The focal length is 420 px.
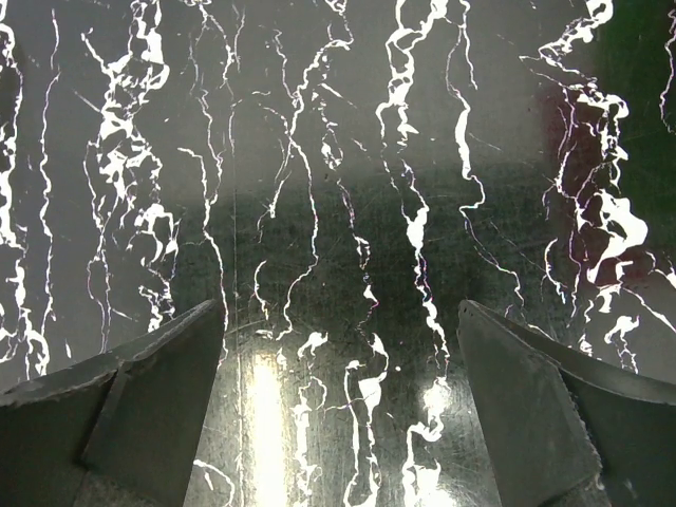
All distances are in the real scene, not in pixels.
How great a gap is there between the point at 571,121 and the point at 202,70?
0.874 ft

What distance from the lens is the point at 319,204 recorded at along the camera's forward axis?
0.936ft

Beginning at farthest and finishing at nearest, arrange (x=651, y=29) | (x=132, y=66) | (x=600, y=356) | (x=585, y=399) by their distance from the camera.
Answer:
(x=132, y=66) > (x=651, y=29) > (x=600, y=356) > (x=585, y=399)

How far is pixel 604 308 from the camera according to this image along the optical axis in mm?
250

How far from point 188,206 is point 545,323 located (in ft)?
0.833

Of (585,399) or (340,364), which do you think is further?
(340,364)

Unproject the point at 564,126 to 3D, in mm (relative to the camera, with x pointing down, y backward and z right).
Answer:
(-86, -267, 145)

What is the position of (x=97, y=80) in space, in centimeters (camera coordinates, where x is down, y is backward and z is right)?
(-14.2, -32.7, -19.5)

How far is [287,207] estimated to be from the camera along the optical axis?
11.35 inches

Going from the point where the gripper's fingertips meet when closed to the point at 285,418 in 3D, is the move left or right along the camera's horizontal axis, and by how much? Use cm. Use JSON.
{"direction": "left", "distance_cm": 3.5}

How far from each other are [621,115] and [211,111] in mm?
281

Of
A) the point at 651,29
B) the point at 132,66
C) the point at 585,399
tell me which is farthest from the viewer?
the point at 132,66

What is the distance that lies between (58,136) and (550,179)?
36.8cm

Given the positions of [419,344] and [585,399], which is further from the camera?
[419,344]

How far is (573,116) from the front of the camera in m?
0.267

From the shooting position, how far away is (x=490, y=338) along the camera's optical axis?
0.384ft

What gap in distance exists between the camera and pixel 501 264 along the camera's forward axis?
0.262m

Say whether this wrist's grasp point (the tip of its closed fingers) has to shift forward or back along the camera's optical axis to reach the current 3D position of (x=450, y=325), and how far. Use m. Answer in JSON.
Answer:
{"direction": "forward", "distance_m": 0.113}

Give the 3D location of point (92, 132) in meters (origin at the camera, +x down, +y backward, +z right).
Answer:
(-0.098, -0.321, -0.196)

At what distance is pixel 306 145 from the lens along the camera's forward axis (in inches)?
11.52

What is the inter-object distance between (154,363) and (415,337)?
0.192m

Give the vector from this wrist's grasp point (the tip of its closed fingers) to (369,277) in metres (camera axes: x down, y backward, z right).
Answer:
(-0.007, -0.125, 0.020)

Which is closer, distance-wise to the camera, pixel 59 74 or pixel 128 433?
pixel 128 433

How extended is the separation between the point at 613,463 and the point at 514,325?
53 millimetres

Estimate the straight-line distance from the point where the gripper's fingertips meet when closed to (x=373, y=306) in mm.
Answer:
124

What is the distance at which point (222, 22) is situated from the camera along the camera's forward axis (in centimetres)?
31.6

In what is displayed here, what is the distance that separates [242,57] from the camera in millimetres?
310
